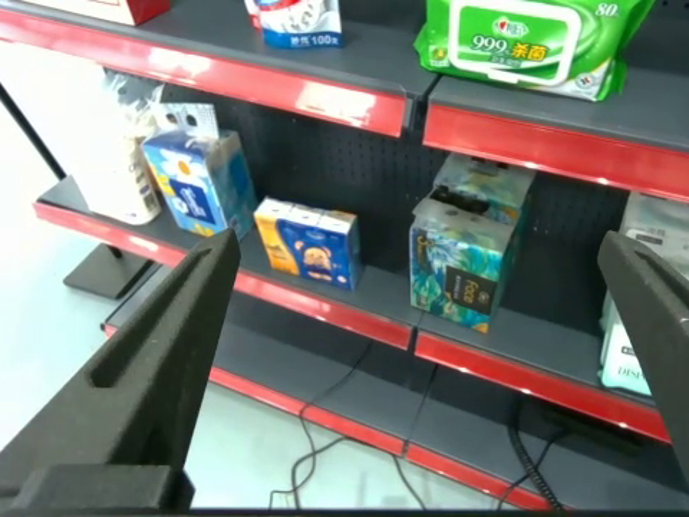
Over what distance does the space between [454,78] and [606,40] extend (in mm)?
144

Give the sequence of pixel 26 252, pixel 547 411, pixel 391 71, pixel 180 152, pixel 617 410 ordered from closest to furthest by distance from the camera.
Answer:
pixel 391 71 < pixel 617 410 < pixel 180 152 < pixel 547 411 < pixel 26 252

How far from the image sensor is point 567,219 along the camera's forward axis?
80.1cm

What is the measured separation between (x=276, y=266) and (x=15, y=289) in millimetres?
1104

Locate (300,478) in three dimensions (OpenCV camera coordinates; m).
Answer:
(-0.095, 0.508, 1.087)

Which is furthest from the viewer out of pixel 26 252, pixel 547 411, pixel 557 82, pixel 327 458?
pixel 26 252

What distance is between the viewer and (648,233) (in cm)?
64.7

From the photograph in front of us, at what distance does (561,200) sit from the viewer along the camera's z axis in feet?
2.561

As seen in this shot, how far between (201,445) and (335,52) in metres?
0.995

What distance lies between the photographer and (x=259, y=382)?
3.418 feet

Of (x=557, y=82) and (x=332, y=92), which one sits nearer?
(x=557, y=82)

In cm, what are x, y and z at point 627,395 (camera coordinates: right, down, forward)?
(39.5, 19.1, 61.3)

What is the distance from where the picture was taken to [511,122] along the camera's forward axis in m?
0.421

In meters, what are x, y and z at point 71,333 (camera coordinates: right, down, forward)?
(-0.749, 0.210, 1.376)

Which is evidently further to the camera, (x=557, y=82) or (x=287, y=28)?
(x=287, y=28)

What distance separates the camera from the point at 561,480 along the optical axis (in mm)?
870

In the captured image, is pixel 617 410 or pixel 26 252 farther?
pixel 26 252

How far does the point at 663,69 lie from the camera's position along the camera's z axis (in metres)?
0.459

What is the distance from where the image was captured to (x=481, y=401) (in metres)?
0.979

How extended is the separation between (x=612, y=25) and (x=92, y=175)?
2.818ft

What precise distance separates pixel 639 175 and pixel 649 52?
196 mm

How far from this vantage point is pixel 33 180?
70.39 inches

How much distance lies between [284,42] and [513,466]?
84.3 centimetres
